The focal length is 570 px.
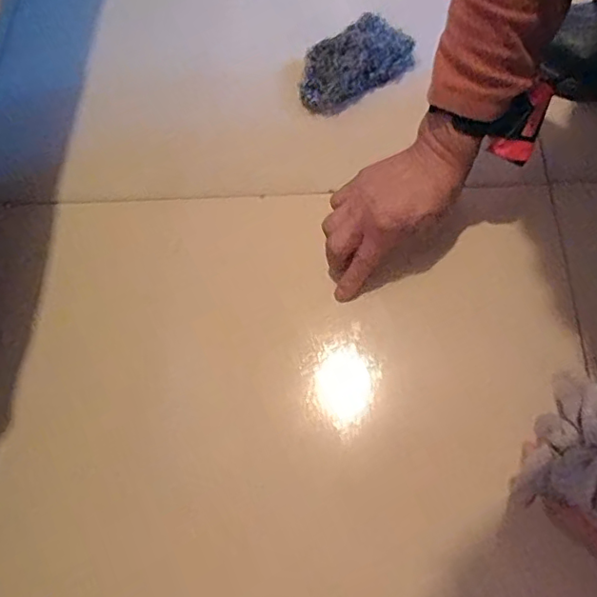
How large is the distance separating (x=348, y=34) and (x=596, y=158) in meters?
0.293

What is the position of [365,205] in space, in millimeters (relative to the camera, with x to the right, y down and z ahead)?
(57, -80, 480)

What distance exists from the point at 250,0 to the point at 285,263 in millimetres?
424

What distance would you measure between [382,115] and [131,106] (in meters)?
0.364

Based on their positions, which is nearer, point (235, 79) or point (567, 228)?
point (567, 228)

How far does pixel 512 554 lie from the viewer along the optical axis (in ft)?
1.519

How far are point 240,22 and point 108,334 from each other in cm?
48.6

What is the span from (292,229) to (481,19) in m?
0.325

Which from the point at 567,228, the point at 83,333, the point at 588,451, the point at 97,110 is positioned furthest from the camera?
the point at 97,110

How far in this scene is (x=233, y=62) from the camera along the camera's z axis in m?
0.804

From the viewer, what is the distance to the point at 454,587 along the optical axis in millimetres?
462

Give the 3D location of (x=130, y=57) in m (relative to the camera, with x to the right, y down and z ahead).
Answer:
(-0.220, -0.319, 0.748)

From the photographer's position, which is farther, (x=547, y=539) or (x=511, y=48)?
(x=547, y=539)

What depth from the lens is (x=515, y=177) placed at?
565 millimetres

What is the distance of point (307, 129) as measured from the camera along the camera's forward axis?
0.841 m

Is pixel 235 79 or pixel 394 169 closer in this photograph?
pixel 394 169

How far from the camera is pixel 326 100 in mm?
589

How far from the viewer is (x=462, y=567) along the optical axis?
46.8 cm

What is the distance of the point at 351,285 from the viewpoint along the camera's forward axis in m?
0.509

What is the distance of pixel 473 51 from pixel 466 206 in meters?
0.192

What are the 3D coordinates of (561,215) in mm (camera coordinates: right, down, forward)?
(266, -84, 555)

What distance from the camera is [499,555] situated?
46.4cm

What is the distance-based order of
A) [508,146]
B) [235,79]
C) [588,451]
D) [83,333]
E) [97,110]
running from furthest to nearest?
[235,79] > [97,110] > [83,333] > [508,146] > [588,451]
